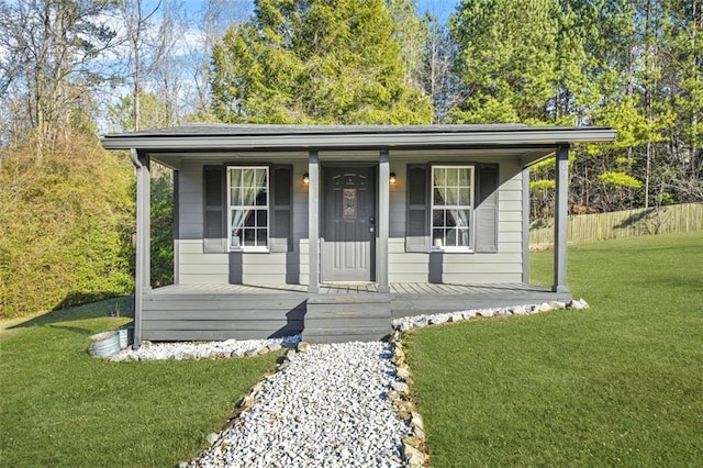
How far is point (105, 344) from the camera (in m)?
4.730
